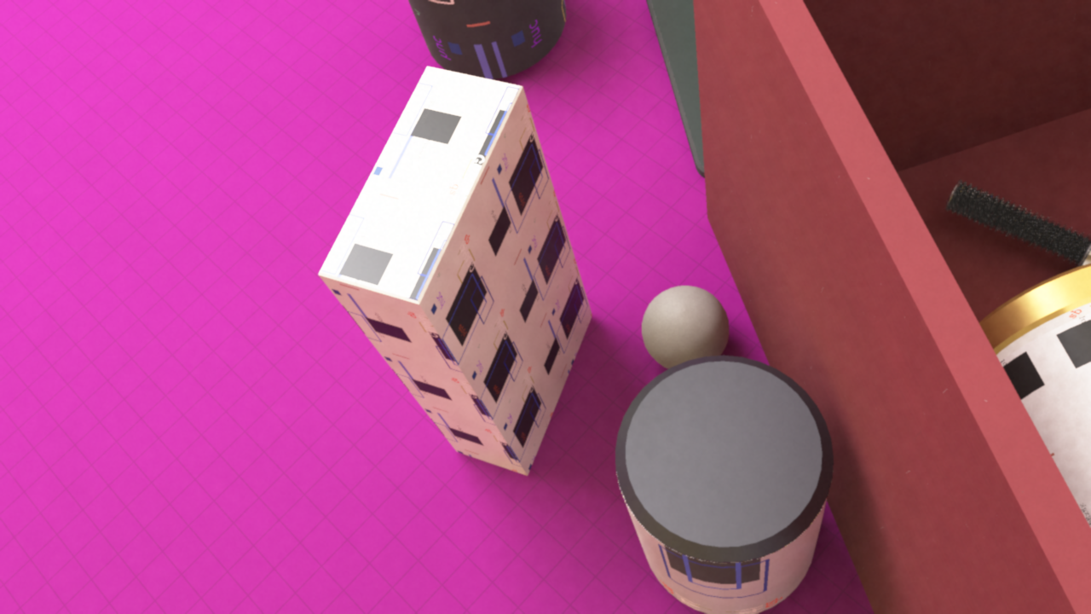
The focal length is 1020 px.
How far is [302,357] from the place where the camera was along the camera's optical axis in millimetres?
521

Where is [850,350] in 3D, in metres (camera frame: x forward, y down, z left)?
(0.318, 0.013, -0.095)

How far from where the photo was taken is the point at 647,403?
360 millimetres

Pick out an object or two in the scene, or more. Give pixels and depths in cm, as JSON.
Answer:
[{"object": "box", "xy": [466, 268], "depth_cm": 34.2}, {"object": "ball", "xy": [684, 326], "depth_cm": 45.0}]

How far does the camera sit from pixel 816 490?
0.337 m

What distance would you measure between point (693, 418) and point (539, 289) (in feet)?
0.309

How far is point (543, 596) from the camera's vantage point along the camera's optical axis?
0.446m

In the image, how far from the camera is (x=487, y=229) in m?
0.351

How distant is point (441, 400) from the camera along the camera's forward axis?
0.409 m

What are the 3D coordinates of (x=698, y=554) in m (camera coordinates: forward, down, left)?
(0.337, 0.082, -0.050)

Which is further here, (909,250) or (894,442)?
(894,442)

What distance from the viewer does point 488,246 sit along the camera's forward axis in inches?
13.99

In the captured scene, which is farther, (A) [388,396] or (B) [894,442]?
(A) [388,396]

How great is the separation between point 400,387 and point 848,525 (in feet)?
0.720

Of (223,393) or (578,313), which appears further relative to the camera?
(223,393)

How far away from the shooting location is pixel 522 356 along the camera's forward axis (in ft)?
1.377

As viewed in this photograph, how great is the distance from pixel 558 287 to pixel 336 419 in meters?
0.140

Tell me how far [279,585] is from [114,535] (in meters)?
0.092
